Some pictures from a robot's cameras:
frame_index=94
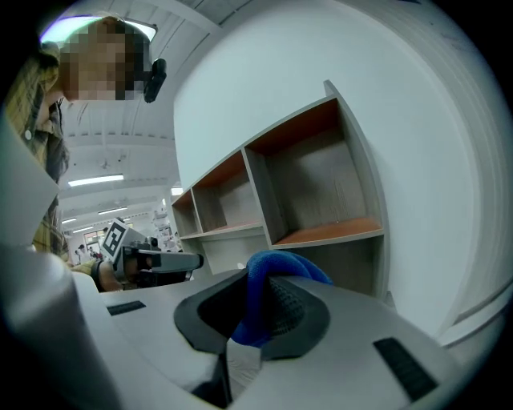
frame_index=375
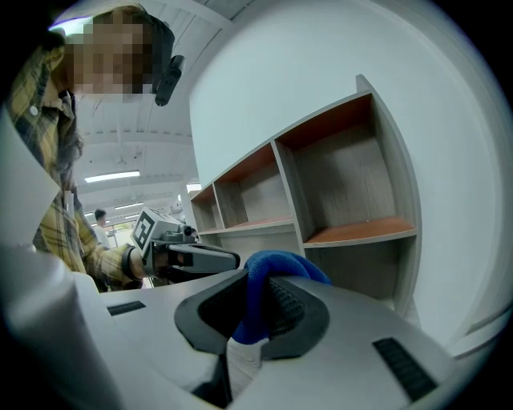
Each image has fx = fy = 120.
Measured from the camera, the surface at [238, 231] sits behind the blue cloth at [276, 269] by 53 cm.
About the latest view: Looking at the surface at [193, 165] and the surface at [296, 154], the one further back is the surface at [193, 165].
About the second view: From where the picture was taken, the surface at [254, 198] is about 53 cm away.
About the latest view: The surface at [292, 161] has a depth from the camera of 33 cm.
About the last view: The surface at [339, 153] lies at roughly 29 cm from the camera.
